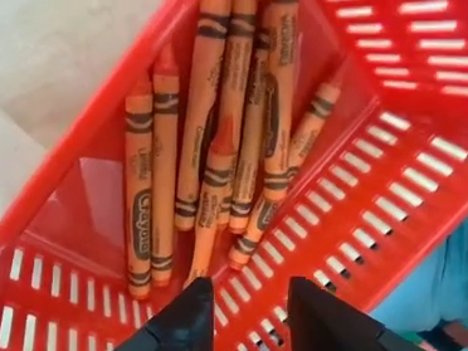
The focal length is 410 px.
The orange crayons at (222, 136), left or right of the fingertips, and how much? 0.9 cm to the left.
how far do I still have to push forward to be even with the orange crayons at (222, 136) 5.0 cm.
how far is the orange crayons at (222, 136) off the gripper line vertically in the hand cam 3.6 cm up.
